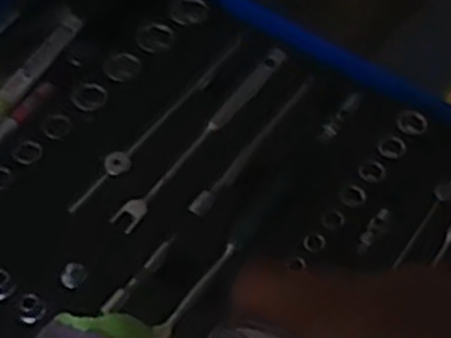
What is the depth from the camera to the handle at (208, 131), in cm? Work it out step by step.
Edge pixels: (283, 54), (120, 225)
Actual size across the line of sight ~ 16.2 cm
Size in the image = sqrt((283 - 120)**2 + (225 - 54)**2) = 236 px
Focal length ~ 840 px
Depth = focal length * actual size / size in the image = 840 * 16.2 / 236 = 57.7 cm
